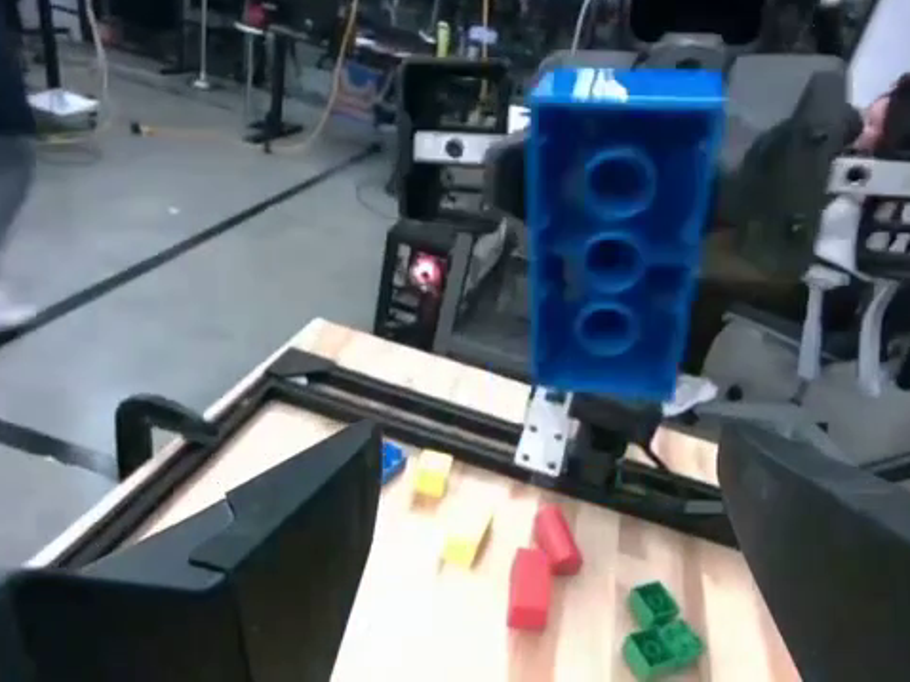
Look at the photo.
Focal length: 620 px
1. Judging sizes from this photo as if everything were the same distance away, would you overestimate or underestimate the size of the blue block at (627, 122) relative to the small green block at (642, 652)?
Overestimate.
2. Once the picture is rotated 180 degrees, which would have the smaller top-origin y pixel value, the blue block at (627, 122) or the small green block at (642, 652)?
The small green block.
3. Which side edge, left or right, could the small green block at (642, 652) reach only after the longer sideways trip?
Left.
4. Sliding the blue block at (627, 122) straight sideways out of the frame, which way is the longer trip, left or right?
Left.
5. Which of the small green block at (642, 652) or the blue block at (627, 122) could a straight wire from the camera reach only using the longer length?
The small green block.
